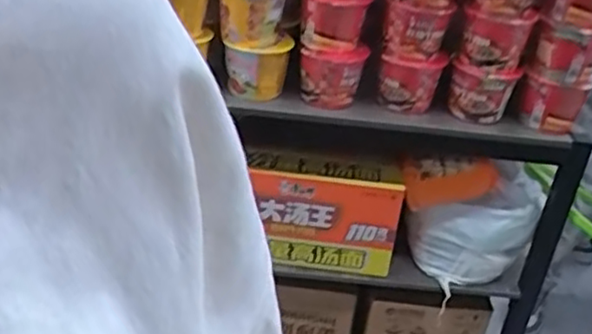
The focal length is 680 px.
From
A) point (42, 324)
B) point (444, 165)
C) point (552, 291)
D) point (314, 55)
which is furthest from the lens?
point (552, 291)

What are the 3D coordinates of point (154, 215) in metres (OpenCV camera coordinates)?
(-0.045, 0.015, 0.213)

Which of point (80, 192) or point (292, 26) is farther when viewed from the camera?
point (292, 26)

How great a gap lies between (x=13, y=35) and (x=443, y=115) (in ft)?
3.861

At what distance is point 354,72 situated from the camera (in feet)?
4.123

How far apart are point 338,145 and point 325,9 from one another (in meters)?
0.284

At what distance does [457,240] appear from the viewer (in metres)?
1.454

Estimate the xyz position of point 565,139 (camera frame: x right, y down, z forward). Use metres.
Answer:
(0.509, -0.052, 1.284)

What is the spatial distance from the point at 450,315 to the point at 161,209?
1.371 meters

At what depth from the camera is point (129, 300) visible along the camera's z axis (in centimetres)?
21.2

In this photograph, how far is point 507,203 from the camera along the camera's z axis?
143.0 centimetres

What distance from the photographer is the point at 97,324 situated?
20.1cm

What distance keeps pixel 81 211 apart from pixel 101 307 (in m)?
0.030

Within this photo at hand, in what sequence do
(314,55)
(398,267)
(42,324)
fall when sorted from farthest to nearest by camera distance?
(398,267) → (314,55) → (42,324)

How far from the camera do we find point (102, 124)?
0.196 m

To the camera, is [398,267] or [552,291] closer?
[398,267]

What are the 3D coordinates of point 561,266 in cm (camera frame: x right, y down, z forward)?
(90.5, 34.1, 231.7)

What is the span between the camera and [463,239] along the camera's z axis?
1.453 meters

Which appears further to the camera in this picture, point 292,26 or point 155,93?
point 292,26

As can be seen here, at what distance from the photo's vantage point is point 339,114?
1290 millimetres

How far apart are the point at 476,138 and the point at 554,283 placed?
1197mm

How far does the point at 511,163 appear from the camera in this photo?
139.5cm
